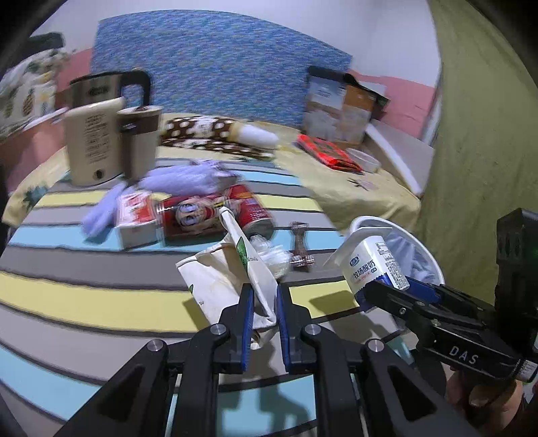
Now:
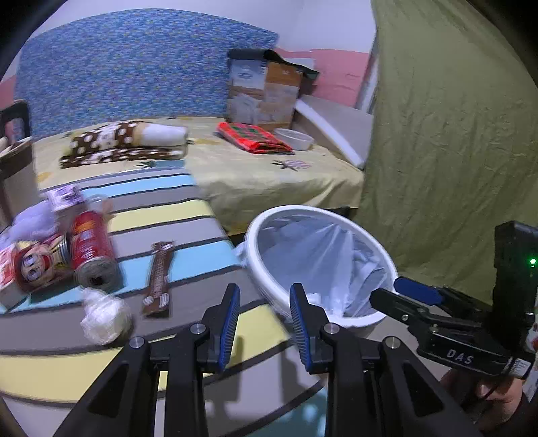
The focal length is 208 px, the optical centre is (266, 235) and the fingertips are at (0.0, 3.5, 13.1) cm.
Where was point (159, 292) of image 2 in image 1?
[304, 254]
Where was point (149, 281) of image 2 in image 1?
[295, 246]
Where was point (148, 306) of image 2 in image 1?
[298, 261]
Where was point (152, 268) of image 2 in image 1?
[295, 238]
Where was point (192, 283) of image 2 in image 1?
[321, 254]
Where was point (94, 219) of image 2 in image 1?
[249, 192]
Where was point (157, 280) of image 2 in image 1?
[299, 246]
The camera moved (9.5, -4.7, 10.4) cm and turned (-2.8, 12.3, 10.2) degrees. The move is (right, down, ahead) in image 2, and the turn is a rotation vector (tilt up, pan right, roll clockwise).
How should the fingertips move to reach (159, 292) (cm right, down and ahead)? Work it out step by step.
In image 1: (304, 254)
Lens distortion: too large to triangulate
Depth ≈ 17.1 cm
Right of the camera ≈ -10.0 cm
Down from the camera ≈ 5.3 cm
Offset = (right, down, depth) − fingertips = (-10.0, 5.3, 17.1) − (0.0, 3.5, 13.1) = (-10.0, 1.8, 4.0) cm
Between the fingers? no
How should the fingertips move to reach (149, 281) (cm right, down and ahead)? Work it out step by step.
In image 1: (295, 246)
Lens distortion: too large to triangulate
Depth ≈ 17.6 cm
Right of the camera ≈ -11.5 cm
Down from the camera ≈ 4.5 cm
Offset = (right, down, depth) − fingertips = (-11.5, 4.5, 17.6) − (0.0, 3.5, 13.1) = (-11.5, 1.0, 4.5) cm
Between the fingers? no
